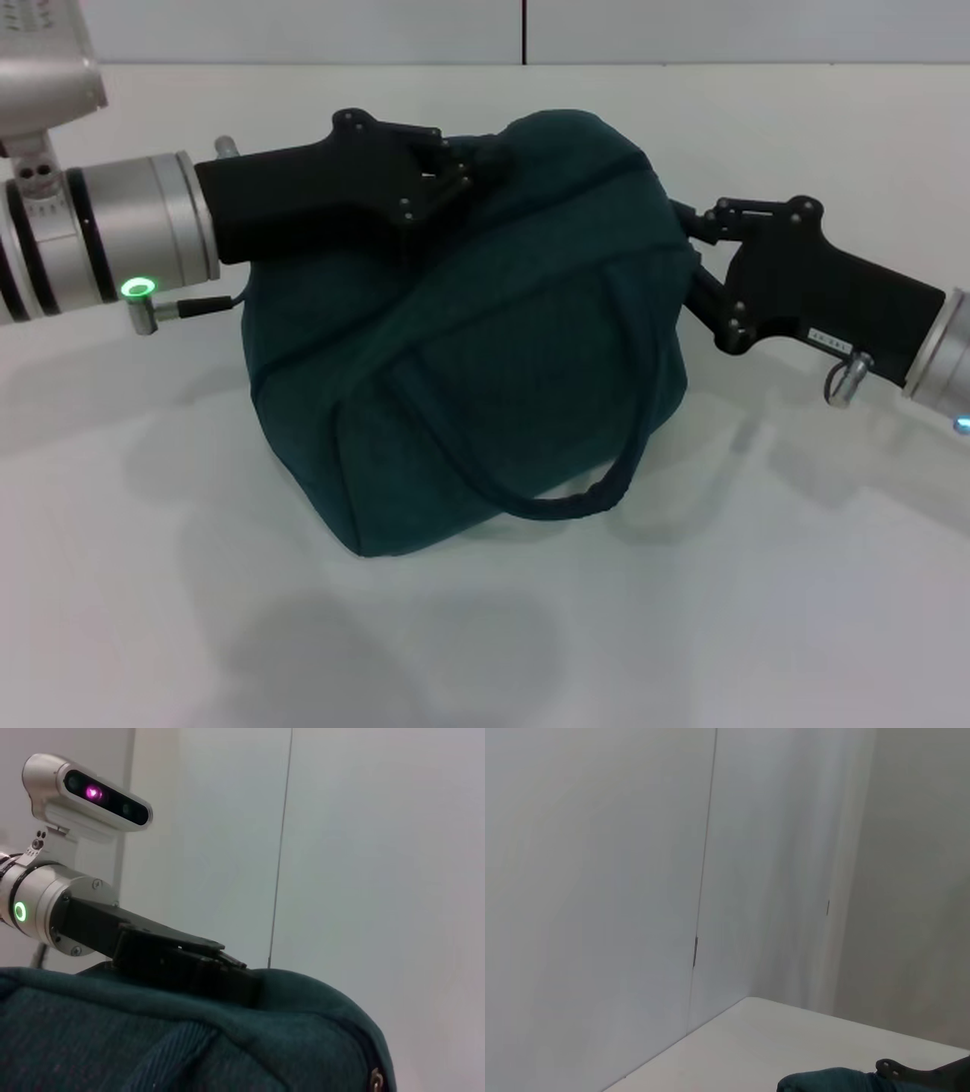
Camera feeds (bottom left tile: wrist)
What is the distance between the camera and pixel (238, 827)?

~77cm

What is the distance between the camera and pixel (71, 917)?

~31cm

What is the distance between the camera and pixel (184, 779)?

~94cm

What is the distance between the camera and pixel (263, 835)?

~71cm

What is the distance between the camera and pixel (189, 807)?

~92cm

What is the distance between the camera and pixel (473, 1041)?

~44cm

